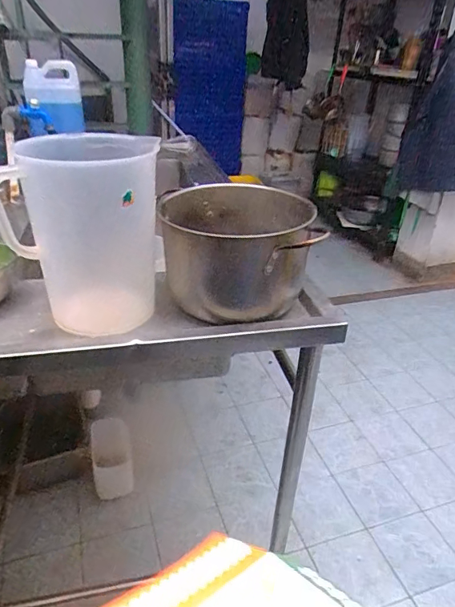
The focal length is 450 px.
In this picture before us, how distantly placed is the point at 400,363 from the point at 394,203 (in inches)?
44.15

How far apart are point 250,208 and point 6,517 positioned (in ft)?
3.737

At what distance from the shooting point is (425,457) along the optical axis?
5.125 feet

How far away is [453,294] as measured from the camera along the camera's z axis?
244.4 centimetres

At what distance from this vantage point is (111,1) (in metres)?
2.381

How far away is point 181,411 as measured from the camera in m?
1.689

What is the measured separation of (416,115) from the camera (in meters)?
2.241

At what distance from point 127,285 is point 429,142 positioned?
2.017 meters

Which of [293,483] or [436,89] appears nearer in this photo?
[293,483]

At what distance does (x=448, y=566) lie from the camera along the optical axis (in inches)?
48.55

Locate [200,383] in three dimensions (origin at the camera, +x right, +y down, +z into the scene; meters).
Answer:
(-0.110, 0.328, 1.848)

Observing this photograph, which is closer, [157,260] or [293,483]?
[157,260]

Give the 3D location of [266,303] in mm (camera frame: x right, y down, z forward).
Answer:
(60, 1, 697)

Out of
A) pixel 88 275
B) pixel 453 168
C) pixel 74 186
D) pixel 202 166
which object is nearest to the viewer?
pixel 74 186

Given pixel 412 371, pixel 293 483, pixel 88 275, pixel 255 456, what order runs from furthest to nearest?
pixel 412 371
pixel 255 456
pixel 293 483
pixel 88 275

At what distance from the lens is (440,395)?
70.89 inches

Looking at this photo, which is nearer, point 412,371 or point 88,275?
point 88,275

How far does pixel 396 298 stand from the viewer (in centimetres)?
248.1

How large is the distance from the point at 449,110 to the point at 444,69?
0.584 feet

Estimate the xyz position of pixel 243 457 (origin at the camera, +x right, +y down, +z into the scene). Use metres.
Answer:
(0.055, 0.545, 1.588)

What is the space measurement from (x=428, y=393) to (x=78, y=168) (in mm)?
1686

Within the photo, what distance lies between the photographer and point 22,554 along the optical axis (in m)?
1.230

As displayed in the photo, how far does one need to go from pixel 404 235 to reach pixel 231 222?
214.5 cm
